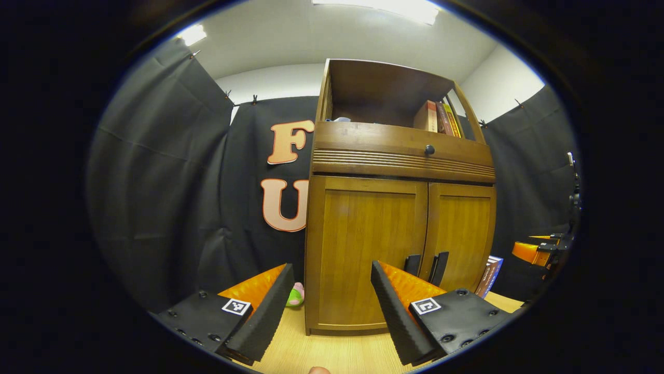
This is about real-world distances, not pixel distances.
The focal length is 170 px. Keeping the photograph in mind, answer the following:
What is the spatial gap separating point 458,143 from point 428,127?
0.670ft

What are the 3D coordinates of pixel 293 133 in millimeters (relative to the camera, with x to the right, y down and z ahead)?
(-229, -384, 939)

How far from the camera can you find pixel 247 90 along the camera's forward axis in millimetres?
1029

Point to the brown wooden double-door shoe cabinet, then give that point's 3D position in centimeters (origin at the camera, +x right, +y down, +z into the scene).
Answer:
[399, 228], at (15.2, 10.0, 33.9)

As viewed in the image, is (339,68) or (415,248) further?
(339,68)

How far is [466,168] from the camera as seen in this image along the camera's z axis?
0.345m

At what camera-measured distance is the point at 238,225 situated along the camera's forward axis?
838mm

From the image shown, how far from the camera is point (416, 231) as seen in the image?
1.105 feet

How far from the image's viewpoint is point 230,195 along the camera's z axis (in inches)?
32.39

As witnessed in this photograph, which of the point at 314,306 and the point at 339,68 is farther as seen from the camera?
the point at 339,68

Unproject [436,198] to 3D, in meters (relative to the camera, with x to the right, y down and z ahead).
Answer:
(0.253, 0.024, 0.344)

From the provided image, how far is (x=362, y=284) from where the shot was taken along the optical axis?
0.323 meters

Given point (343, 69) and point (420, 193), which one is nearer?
point (420, 193)

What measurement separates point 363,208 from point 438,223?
0.199 m

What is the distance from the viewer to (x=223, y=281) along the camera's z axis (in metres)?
0.651

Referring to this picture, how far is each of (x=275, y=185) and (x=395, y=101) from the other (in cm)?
83.0

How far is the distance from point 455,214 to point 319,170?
0.372m

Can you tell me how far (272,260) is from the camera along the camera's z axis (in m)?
0.870
